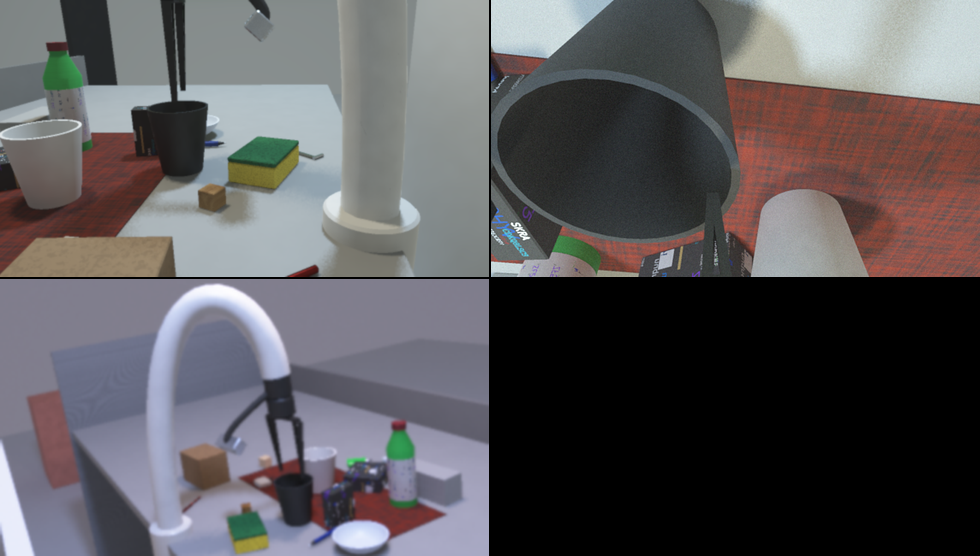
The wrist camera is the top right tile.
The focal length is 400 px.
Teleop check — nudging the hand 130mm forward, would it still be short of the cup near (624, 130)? No.
